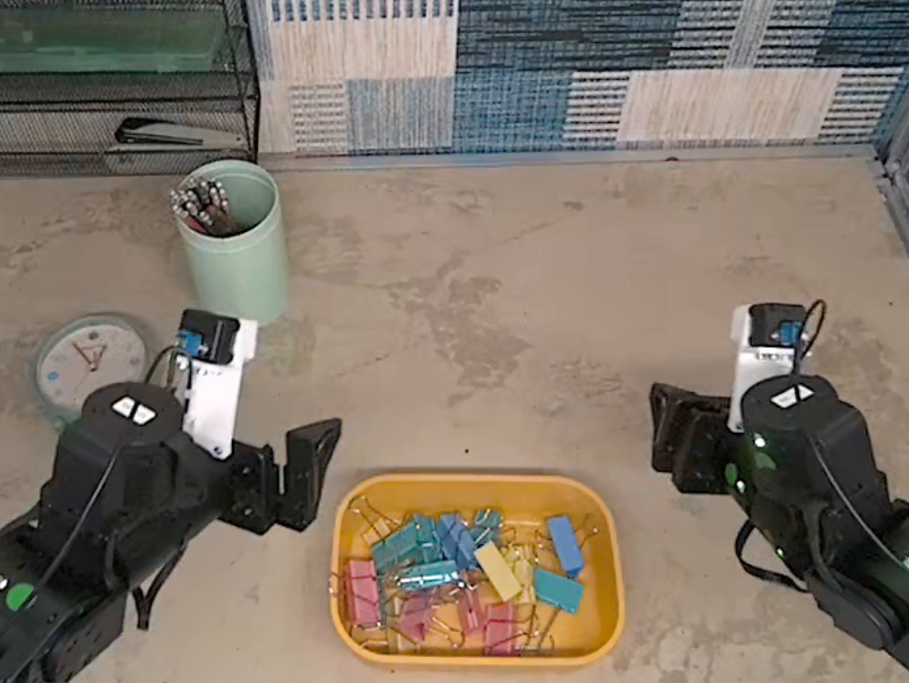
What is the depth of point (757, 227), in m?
1.162
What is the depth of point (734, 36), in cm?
114.9
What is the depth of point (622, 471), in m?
0.972
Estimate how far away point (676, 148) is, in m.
1.268
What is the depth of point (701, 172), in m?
1.227
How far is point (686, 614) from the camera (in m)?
0.883
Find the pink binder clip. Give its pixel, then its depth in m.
(364, 586), 0.866 m
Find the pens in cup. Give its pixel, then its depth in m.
(202, 205), 0.955 m
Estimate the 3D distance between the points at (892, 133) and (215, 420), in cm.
98.7
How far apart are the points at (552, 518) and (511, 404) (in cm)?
13.0
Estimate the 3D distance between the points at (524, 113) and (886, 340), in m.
0.480
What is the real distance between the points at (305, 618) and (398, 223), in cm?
46.8
